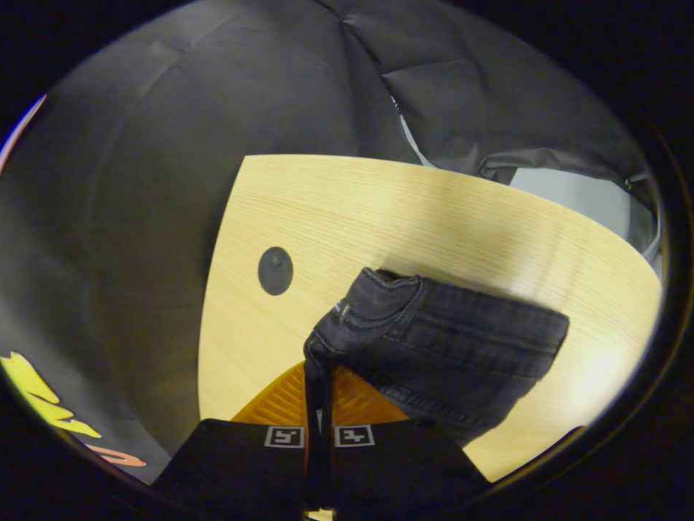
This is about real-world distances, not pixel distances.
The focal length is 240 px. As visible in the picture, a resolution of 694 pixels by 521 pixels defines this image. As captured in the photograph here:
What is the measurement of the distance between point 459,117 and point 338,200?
0.632 metres

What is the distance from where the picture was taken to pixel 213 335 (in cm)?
33.6

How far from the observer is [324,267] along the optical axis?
236 mm

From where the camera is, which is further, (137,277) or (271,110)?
(271,110)

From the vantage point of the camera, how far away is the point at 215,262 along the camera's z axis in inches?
13.09

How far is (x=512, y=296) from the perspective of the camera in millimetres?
145

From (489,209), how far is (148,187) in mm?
356

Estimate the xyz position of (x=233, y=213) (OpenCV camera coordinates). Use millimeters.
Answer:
(-168, -83, 310)

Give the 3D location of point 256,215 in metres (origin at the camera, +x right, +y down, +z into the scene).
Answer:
(-0.120, -0.071, 0.290)

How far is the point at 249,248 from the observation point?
0.968 feet

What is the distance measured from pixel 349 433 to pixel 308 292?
7.55 inches

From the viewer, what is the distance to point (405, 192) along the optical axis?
198 mm

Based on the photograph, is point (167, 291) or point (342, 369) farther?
point (167, 291)

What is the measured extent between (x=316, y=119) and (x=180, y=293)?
1.303 feet

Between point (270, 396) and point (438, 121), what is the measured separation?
2.619 feet

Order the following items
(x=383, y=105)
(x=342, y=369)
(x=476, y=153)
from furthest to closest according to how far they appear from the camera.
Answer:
(x=476, y=153), (x=383, y=105), (x=342, y=369)

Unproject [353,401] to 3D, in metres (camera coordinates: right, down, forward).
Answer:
(0.006, 0.075, 0.091)

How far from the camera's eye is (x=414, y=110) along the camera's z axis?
0.518 meters

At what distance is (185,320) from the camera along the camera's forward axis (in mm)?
304

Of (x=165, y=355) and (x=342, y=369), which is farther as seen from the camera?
(x=165, y=355)

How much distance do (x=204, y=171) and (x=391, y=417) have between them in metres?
0.346

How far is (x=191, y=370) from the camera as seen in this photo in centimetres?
33.9

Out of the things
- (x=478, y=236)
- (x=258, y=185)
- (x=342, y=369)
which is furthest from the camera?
(x=258, y=185)
